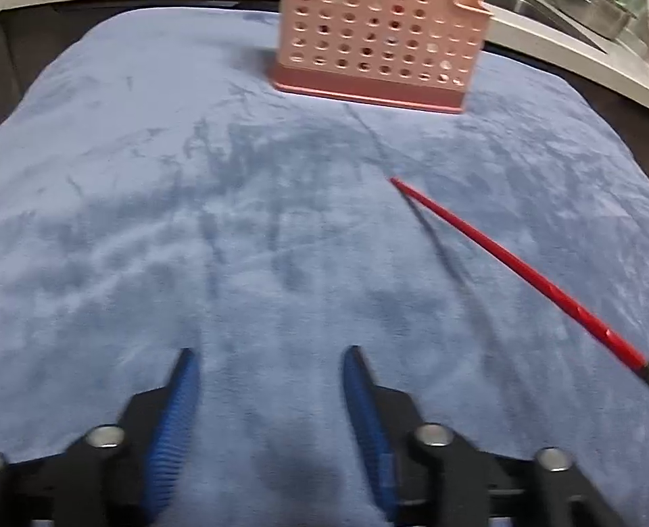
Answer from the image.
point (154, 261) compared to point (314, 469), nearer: point (314, 469)
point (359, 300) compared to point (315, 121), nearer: point (359, 300)
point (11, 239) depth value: 187 mm
